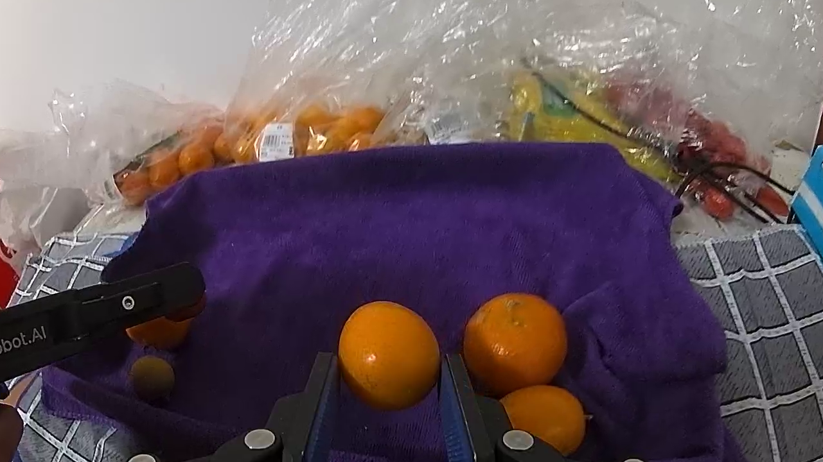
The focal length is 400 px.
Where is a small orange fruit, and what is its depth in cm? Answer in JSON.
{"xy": [389, 359], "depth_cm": 11.0}
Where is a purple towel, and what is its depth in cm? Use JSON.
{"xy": [436, 231], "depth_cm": 23.8}
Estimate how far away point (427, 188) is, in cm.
25.9
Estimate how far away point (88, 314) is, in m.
0.10
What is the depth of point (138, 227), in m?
0.33
